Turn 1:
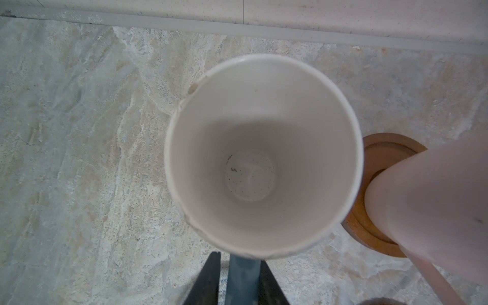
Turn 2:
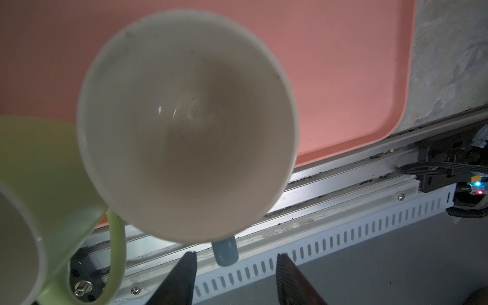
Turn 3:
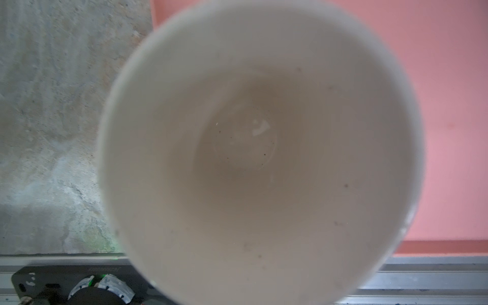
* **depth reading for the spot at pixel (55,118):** 0.15 meters
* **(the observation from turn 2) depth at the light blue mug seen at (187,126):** 0.14 meters
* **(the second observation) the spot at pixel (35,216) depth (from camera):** 0.07 meters
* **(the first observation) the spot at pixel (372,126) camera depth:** 0.19 meters
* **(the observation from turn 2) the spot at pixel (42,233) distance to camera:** 0.07 meters
